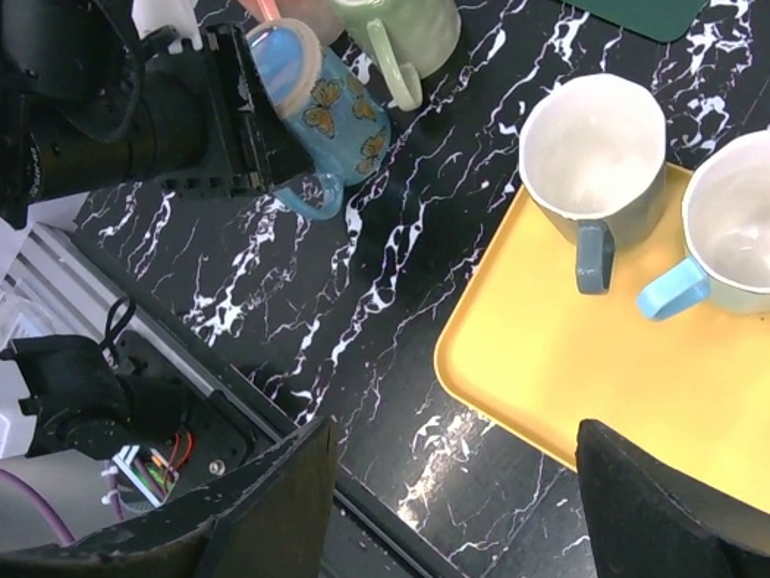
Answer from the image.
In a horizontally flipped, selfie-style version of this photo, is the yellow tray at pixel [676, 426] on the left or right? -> Left.
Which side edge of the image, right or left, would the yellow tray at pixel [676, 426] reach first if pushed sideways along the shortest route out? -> Right.
